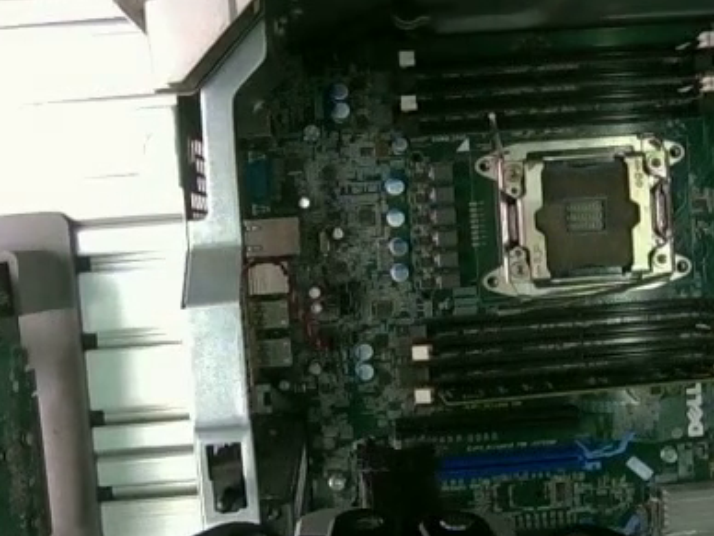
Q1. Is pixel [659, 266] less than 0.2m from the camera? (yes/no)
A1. no

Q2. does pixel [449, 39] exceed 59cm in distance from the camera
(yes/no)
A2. no

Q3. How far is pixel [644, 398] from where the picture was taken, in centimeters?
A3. 35.7cm

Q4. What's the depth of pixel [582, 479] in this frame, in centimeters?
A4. 35.9cm

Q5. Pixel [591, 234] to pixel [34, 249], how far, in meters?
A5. 0.277m

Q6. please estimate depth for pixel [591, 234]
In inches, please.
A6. 13.8in

